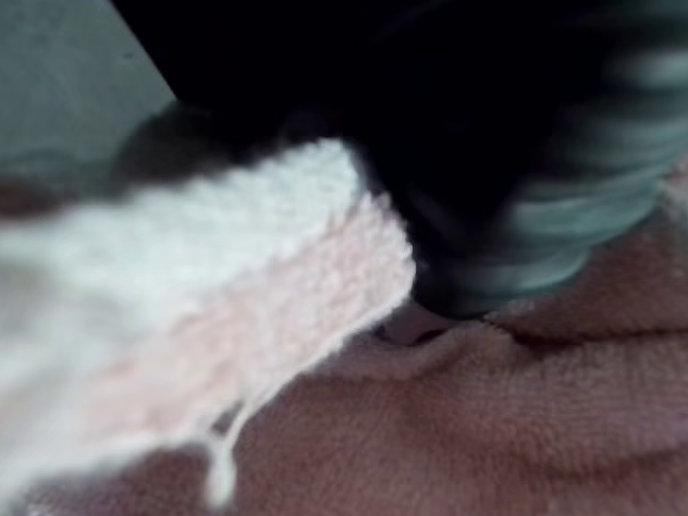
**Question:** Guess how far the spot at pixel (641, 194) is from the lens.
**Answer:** 6.1cm or so.

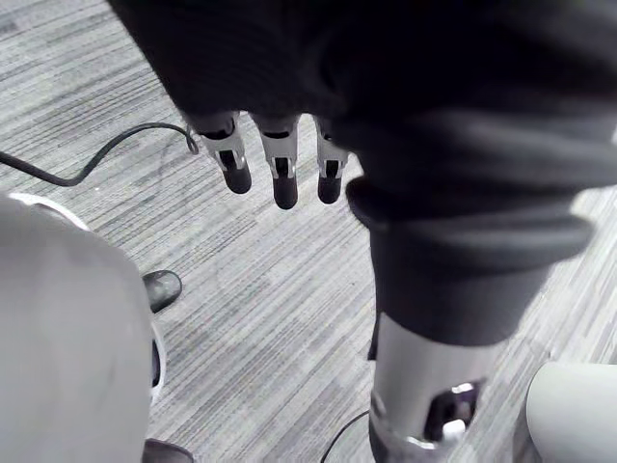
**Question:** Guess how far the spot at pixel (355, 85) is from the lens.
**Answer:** 8.2cm or so.

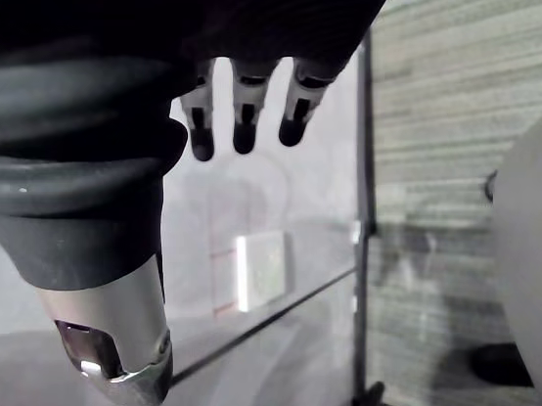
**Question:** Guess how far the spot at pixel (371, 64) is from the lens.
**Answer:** 59.3cm or so.

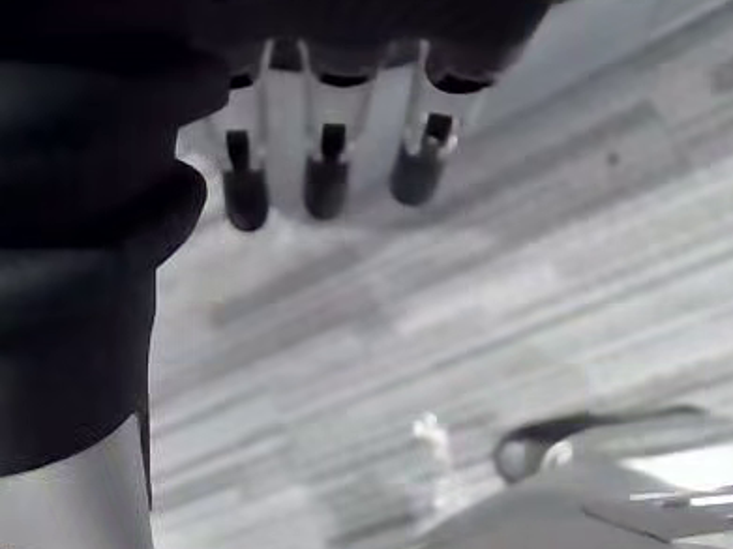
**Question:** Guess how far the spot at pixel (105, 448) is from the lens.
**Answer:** 7.0cm or so.

